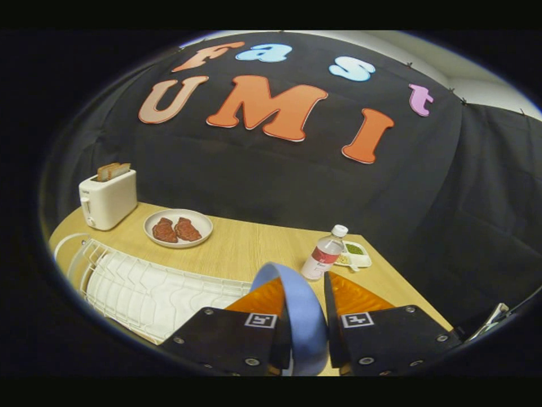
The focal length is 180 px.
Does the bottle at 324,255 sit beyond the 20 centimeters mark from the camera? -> Yes.
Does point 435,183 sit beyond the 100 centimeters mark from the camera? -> No.
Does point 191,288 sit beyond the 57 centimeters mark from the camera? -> No.
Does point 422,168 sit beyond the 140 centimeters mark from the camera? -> No.
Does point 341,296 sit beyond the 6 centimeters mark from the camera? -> Yes.
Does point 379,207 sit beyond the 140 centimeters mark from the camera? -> No.
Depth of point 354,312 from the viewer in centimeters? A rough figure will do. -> 7
